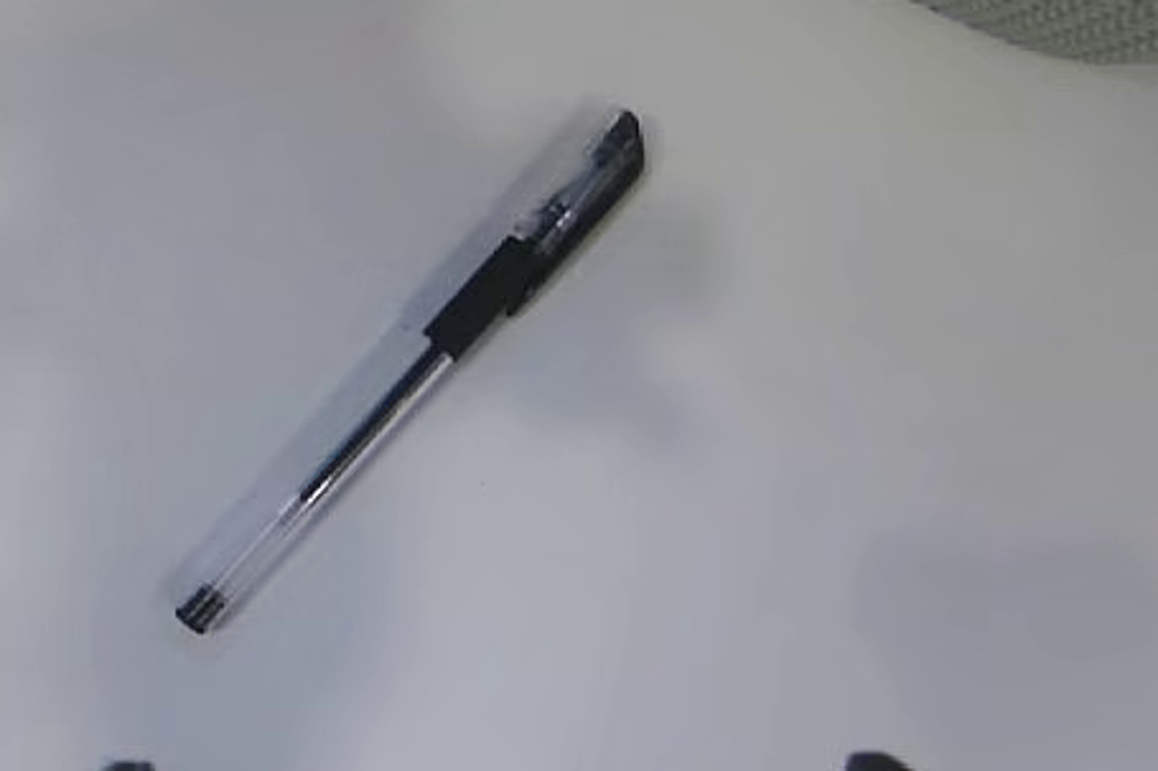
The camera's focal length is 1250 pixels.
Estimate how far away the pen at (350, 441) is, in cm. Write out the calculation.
Physical size ≈ 14.8 cm
Edge pixels: (182, 622), (641, 132)
Size in pixels = sqrt((641 - 182)^2 + (622 - 132)^2) = 671 px
Depth = focal length * physical size / size in pixels = 1250 * 14.8 / 671 = 27.6 cm
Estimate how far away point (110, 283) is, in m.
0.275
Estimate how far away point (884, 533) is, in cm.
29.4
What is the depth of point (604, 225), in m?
0.286
